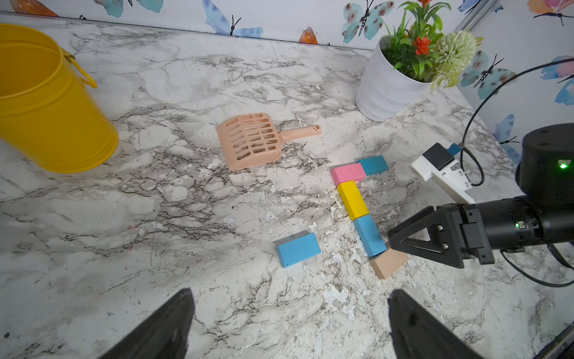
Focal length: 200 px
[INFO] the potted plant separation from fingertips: 415 mm
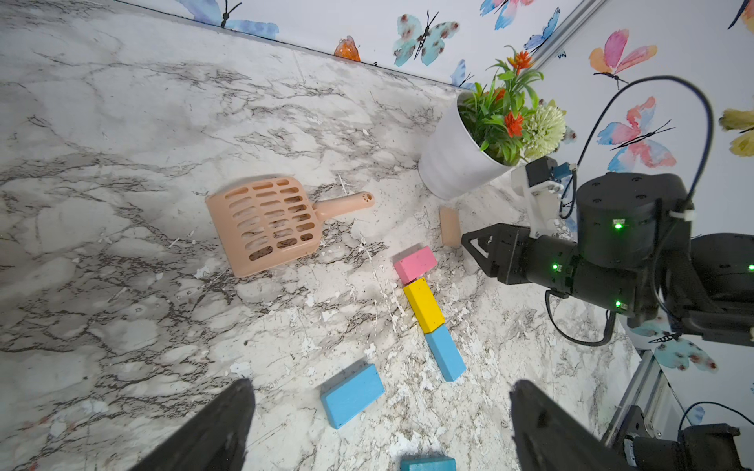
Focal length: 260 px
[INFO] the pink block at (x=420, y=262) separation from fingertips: 270 mm
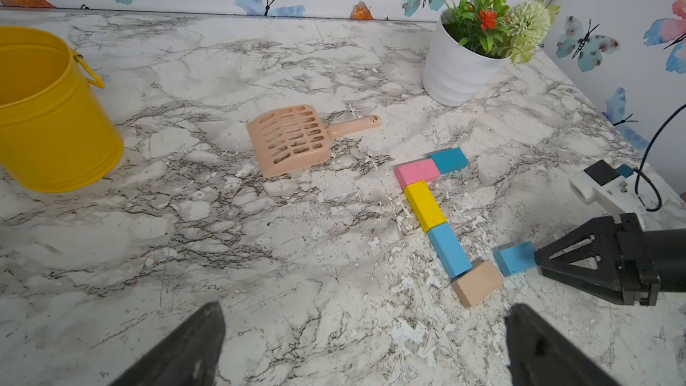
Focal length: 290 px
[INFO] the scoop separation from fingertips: 301 mm
